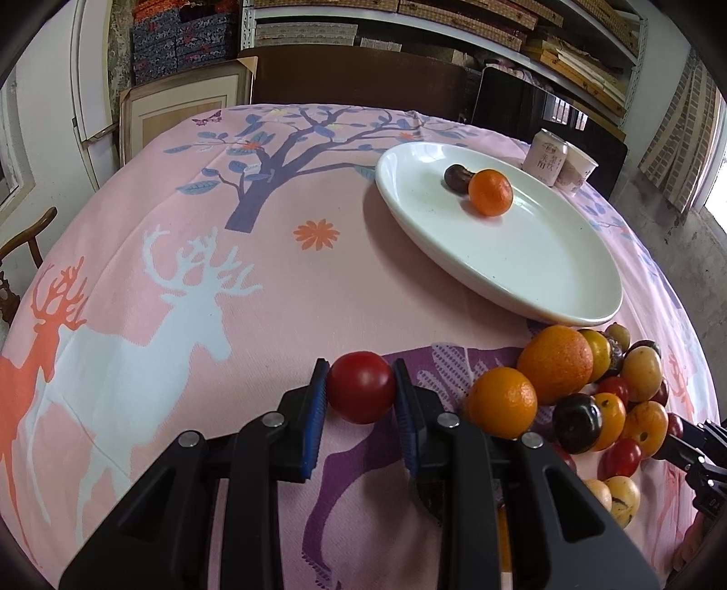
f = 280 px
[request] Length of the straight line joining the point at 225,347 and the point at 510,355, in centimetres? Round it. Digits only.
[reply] 16
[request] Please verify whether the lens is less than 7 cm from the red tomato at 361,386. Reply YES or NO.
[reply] NO.
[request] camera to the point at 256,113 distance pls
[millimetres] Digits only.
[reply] 371
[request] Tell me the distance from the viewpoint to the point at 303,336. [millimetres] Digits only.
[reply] 144
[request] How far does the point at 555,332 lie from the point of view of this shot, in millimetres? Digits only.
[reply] 118
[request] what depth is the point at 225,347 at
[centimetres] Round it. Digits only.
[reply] 13
